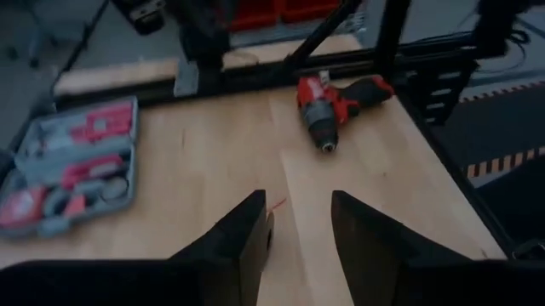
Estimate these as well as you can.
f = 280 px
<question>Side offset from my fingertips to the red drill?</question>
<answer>Right by 0.082m.</answer>
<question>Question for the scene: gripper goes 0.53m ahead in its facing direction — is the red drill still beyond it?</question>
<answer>No.</answer>
